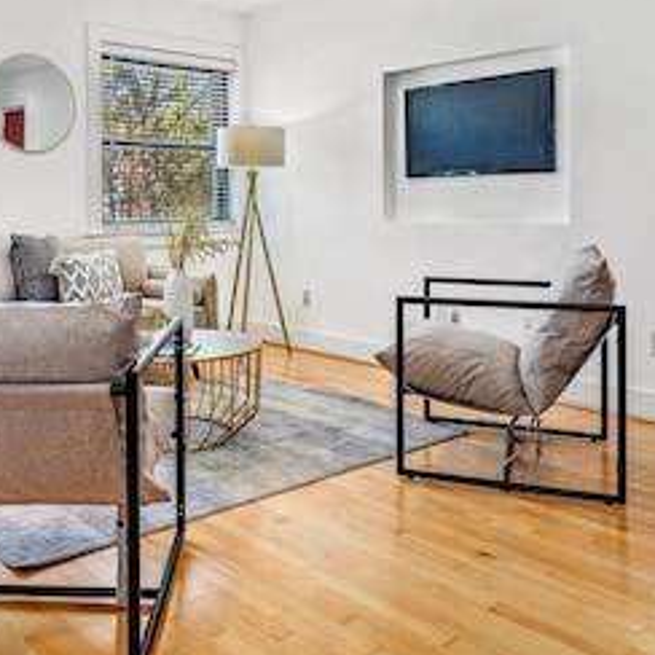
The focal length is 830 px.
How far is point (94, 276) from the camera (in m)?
4.289
